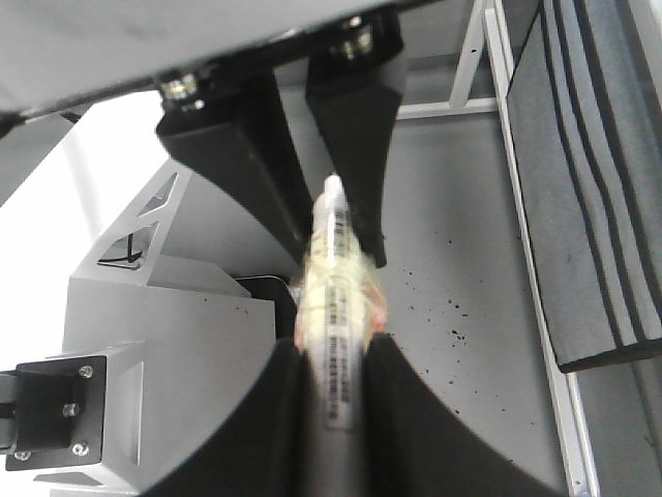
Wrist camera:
<question>Verify: the surface at column 197, row 398 has smaller depth from the camera than the surface at column 471, row 191. Answer yes or no.</question>
<answer>yes</answer>
<question>Verify: the surface at column 470, row 260 has smaller depth from the camera than the surface at column 365, row 173. Answer yes or no.</question>
<answer>no</answer>
<question>Verify: the surface at column 221, row 333 has smaller depth from the camera than the surface at column 89, row 255. Answer yes or no.</question>
<answer>no</answer>
<question>What's the range from the camera to the surface at column 628, row 169?</question>
<answer>about 0.421 m</answer>
